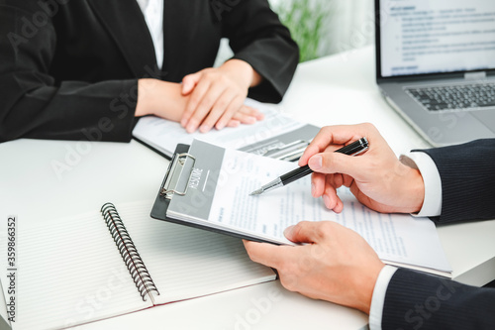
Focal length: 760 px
[request] How far into the scene is the white shirt cuff at (428, 180), counting from the camera?
[reply] 84.2 cm.
[request] Compute the norm of the vector from the document page at (304, 207) to the white shirt cuff at (428, 180).
[reply] 14.6 cm.
[request] In the actual world, the clipboard at (181, 188) is how far from the spot at (150, 278)?
[reply] 9.5 cm.
[request] The spiral notebook at (121, 267) from the spot at (22, 248), distance?
[reply] 11.0 cm.
[request] What's the camera depth reading for the clipboard at (181, 188)?
[reply] 77.1 cm.
[request] depth of the spot at (22, 248)
[reply] 78.5 cm.
